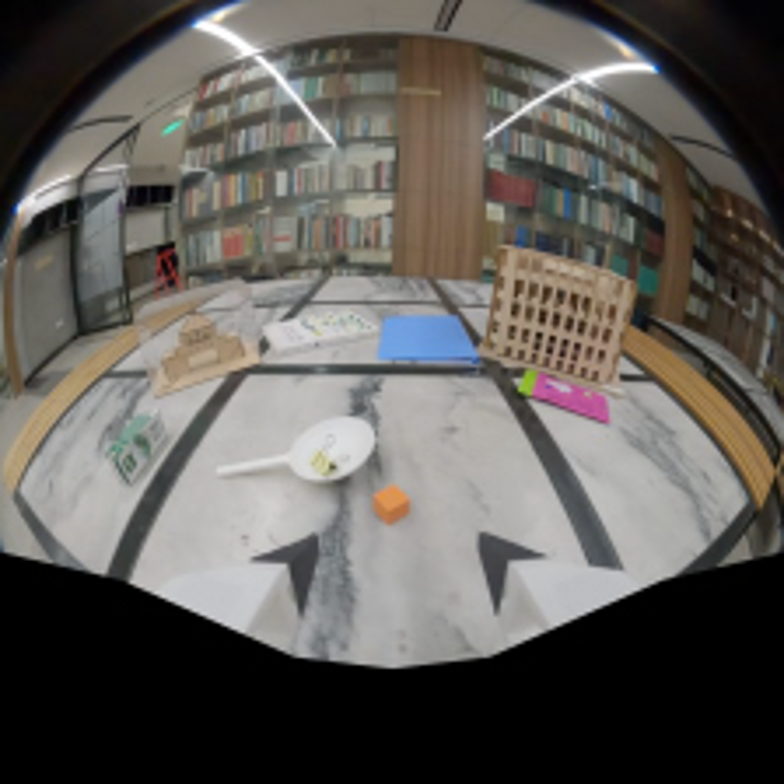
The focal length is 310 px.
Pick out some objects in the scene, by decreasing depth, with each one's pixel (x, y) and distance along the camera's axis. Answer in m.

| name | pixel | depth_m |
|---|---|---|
| red stand | [166, 278] | 3.919 |
| blue folder | [404, 337] | 0.782 |
| wooden building model | [201, 344] | 0.611 |
| wooden lattice model | [561, 316] | 0.594 |
| pink card | [593, 404] | 0.530 |
| white pan | [348, 439] | 0.397 |
| orange cube | [390, 505] | 0.308 |

